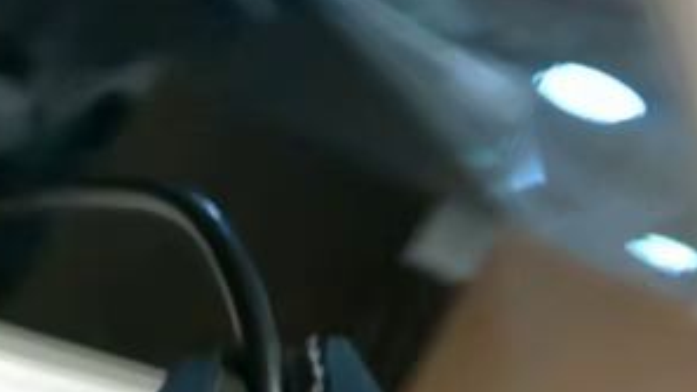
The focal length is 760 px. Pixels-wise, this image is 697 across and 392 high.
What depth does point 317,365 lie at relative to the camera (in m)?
0.087

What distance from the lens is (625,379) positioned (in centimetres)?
110.5

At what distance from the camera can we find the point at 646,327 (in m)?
1.132

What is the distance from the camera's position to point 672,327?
1122 millimetres
